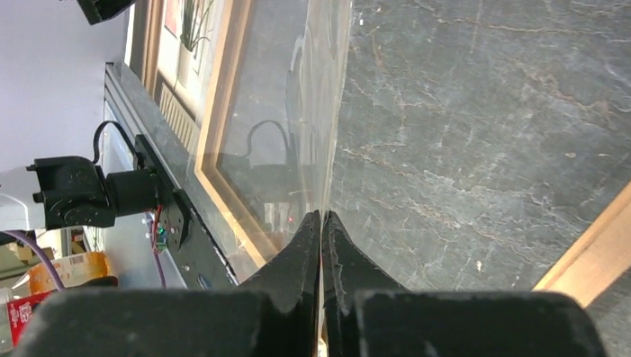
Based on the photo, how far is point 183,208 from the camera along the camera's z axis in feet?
1.686

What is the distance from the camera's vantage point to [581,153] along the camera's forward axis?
0.166 metres

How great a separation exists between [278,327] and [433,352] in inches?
0.77

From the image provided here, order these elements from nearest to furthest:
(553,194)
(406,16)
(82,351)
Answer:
(82,351), (553,194), (406,16)

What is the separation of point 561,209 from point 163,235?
1.746ft

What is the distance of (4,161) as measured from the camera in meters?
0.741

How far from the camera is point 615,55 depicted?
0.152 meters

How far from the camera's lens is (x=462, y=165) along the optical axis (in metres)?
0.209

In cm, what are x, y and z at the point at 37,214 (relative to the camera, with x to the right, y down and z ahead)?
(-32.0, 4.1, 45.3)

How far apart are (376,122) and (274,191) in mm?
136

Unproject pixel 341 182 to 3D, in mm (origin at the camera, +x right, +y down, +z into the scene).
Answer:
(19, 3, 284)

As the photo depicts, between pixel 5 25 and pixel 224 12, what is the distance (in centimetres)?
47.4

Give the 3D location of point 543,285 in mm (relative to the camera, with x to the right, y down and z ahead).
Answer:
(107, 50, 178)

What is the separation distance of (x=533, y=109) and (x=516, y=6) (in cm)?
4.9

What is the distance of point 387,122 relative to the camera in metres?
0.245

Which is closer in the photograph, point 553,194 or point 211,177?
point 553,194

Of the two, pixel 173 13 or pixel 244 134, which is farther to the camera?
pixel 173 13

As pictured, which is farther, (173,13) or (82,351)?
(173,13)

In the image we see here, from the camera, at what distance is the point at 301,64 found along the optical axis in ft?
0.981

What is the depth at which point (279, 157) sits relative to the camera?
1.114 ft

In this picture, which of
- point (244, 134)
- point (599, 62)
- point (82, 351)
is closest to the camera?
point (82, 351)

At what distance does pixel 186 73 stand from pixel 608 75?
1.366 ft

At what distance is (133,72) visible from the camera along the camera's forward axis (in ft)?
2.017
